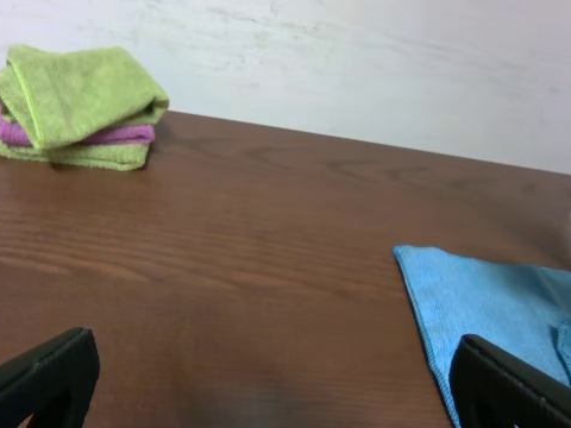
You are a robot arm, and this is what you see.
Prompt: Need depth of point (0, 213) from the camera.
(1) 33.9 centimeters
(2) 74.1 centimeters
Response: 1

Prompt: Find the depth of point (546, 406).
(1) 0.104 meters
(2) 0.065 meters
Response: 2

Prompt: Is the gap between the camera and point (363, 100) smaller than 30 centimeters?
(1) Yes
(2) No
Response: 2

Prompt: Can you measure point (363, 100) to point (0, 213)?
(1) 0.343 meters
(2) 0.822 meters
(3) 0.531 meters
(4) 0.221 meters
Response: 3

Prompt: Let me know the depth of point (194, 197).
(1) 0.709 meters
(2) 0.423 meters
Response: 2

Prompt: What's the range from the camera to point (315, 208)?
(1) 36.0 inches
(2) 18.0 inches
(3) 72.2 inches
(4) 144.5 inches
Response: 2

